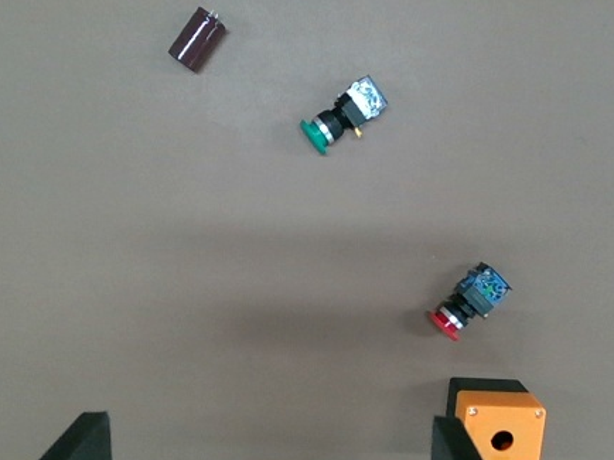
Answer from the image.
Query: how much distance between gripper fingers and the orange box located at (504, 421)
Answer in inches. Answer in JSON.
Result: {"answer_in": 16.6}
